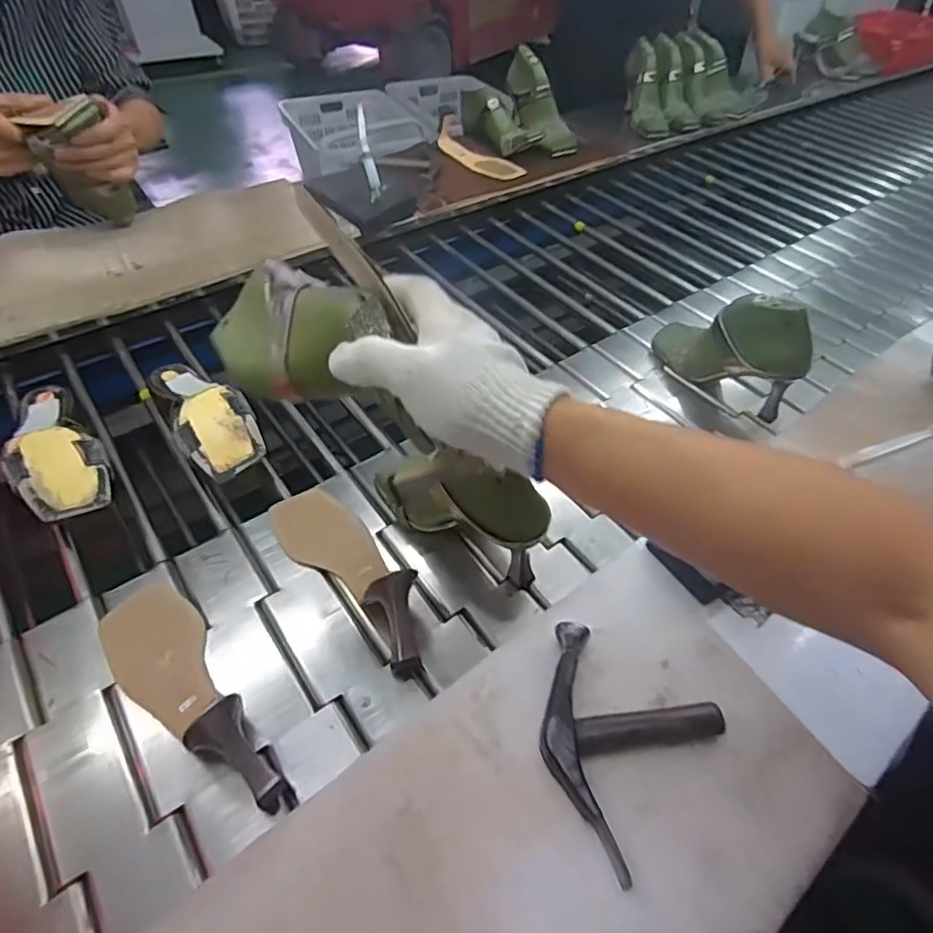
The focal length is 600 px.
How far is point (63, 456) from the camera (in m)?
0.593
